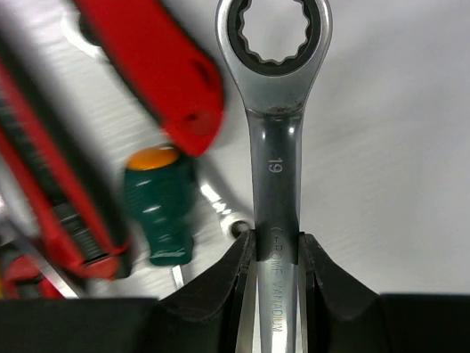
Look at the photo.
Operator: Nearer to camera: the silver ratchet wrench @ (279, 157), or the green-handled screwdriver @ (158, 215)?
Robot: The nearer one is the silver ratchet wrench.
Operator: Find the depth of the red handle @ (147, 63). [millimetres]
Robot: Around 141 millimetres.
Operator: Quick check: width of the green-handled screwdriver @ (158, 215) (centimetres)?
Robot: Around 3.1 centimetres across.
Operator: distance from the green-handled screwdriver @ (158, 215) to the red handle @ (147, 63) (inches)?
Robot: They're about 2.6 inches apart.
